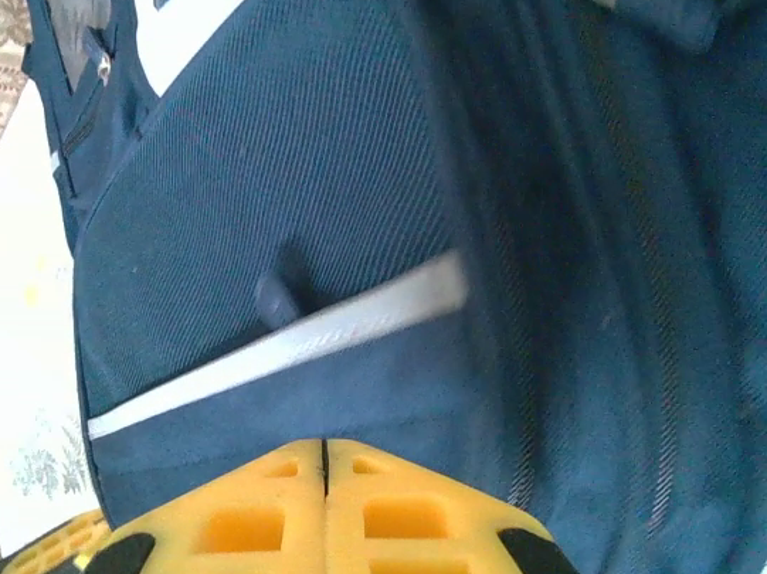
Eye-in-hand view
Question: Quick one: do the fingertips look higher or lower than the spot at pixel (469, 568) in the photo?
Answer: Higher.

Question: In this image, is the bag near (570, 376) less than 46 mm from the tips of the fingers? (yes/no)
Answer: No.

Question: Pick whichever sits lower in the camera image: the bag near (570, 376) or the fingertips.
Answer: The fingertips.

